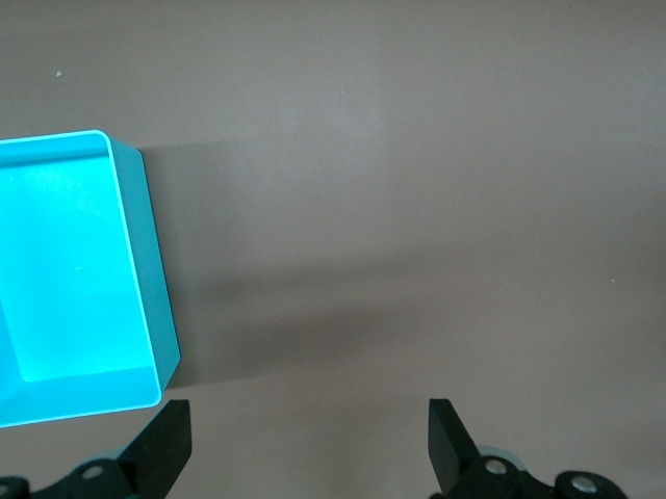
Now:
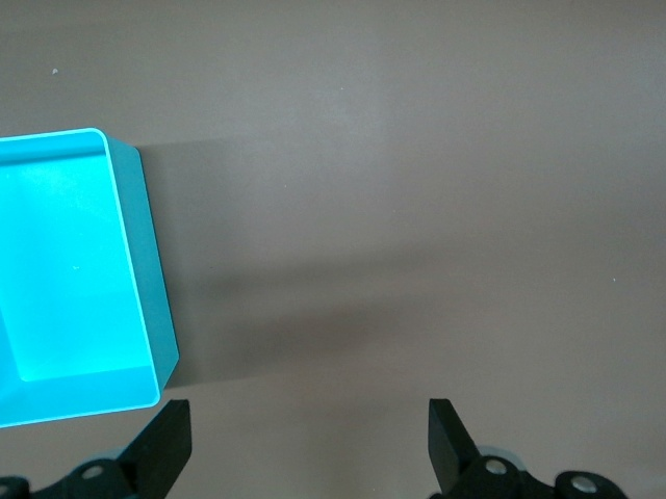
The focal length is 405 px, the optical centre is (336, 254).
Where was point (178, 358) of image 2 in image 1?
[179, 358]
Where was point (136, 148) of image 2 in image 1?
[139, 150]
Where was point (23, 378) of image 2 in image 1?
[25, 379]
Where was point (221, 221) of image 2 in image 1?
[222, 223]
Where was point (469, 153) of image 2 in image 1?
[469, 155]
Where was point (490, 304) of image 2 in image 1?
[490, 304]
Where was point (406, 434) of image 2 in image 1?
[406, 434]
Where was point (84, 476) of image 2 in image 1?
on the gripper
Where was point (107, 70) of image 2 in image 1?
[110, 72]
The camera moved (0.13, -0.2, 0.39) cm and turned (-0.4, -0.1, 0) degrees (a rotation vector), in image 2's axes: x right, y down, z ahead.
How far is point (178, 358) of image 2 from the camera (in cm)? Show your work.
Same point in image 1: (179, 358)
Lens distortion: small
With the camera's turn undone = (179, 358) rotated by (0.4, 0.1, 0) degrees = (180, 355)
Disparity in y = 355 − 358 = -3 px, too small to triangulate
Estimated depth ≈ 56.2 cm
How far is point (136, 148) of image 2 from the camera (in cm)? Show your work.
Same point in image 1: (139, 150)
Lens distortion: small
With the camera's turn undone = (139, 150) rotated by (0.4, 0.1, 0) degrees = (140, 147)
Disparity in x = 140 − 136 = 4 px, too small to triangulate
Estimated depth ≈ 50.2 cm
